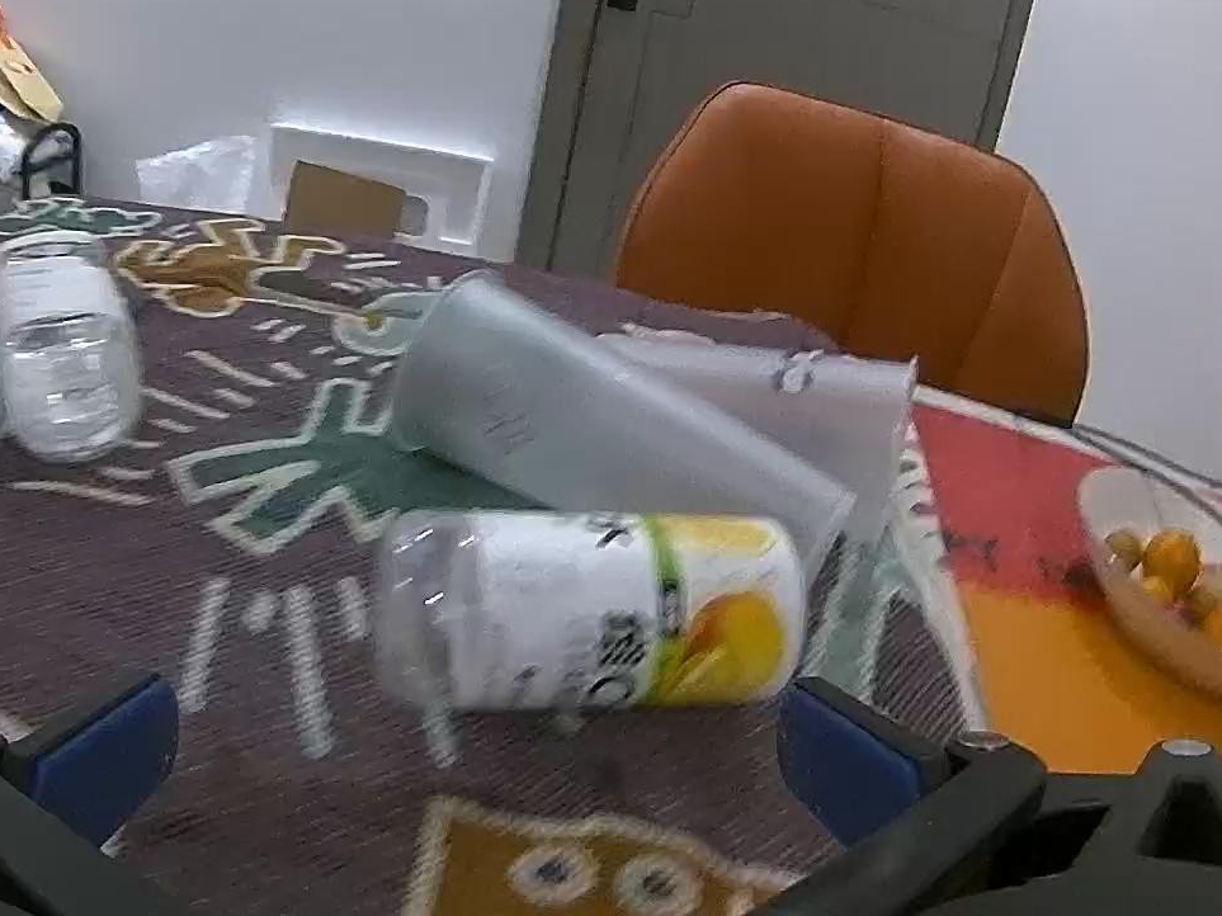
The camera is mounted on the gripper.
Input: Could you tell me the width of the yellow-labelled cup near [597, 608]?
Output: 2.3 in, roughly.
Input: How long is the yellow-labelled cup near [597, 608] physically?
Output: 5.2 in.
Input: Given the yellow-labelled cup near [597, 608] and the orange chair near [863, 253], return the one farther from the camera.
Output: The orange chair is further.
